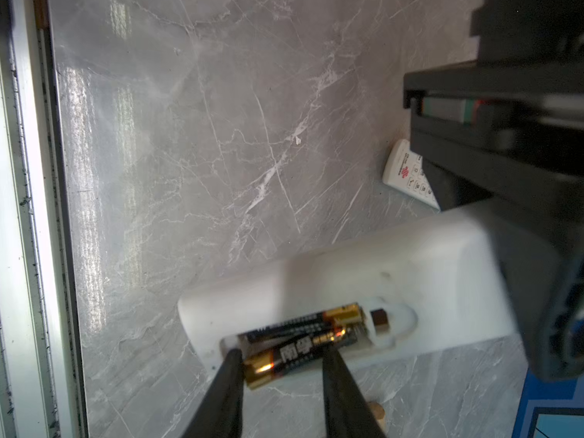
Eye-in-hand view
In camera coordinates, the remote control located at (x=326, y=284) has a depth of 9 cm.
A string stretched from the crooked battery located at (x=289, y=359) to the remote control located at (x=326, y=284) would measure 3 cm.
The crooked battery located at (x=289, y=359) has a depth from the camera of 10 cm.
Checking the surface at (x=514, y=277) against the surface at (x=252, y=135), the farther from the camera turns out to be the surface at (x=252, y=135).
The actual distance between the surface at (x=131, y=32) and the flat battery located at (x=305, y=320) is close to 24 cm.
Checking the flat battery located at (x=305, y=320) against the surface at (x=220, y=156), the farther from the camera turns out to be the surface at (x=220, y=156).
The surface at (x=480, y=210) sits 8 cm from the camera.
